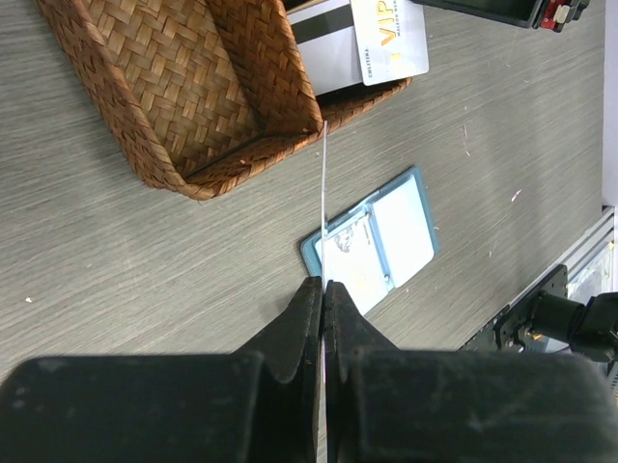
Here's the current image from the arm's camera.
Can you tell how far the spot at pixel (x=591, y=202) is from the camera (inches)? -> 27.6 inches
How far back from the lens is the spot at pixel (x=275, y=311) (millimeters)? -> 354 millimeters
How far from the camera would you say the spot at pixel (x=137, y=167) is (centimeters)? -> 25.8 centimeters
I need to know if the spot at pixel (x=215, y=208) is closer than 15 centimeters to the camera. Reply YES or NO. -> NO
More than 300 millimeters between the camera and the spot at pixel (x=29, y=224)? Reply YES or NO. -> NO
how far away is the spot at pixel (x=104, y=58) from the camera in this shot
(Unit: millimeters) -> 186 millimeters
